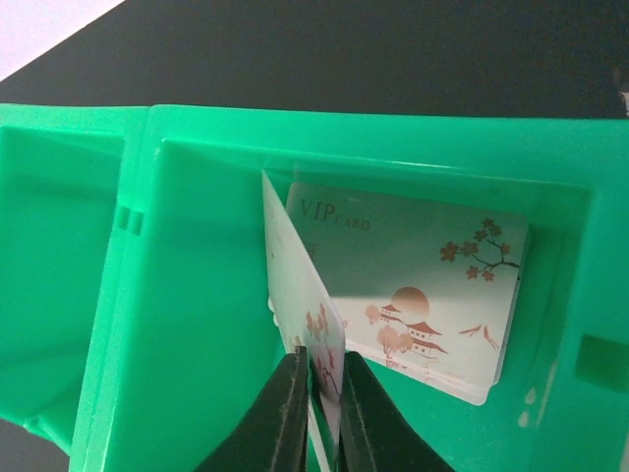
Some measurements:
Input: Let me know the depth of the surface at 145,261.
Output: approx. 110 mm
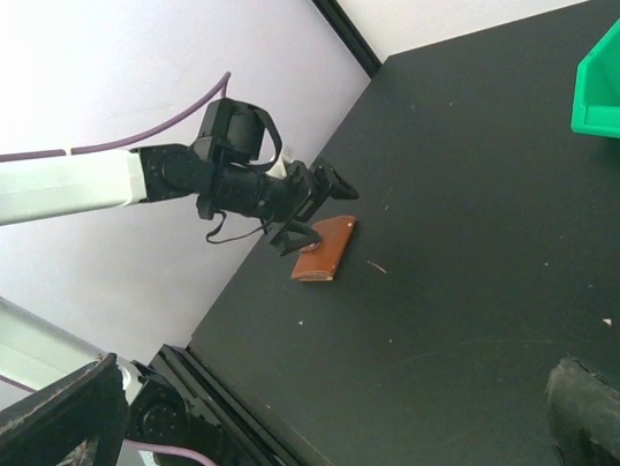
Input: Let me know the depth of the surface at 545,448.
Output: approx. 331 mm
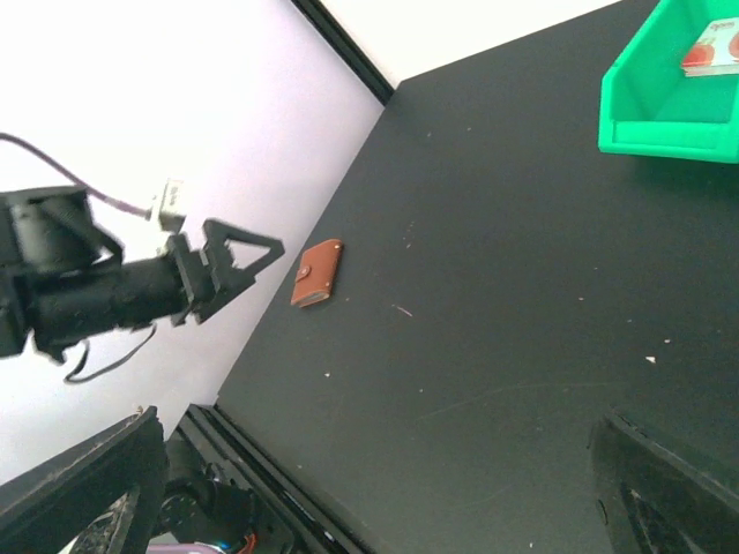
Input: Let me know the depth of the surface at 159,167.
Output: approx. 725 mm
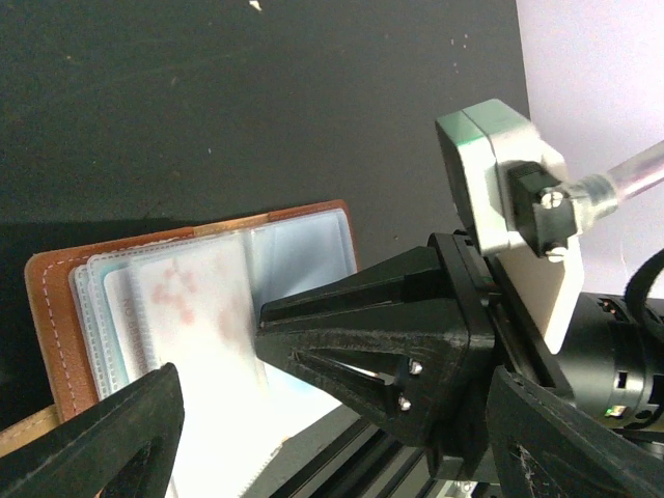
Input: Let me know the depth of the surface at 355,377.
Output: approx. 170 mm
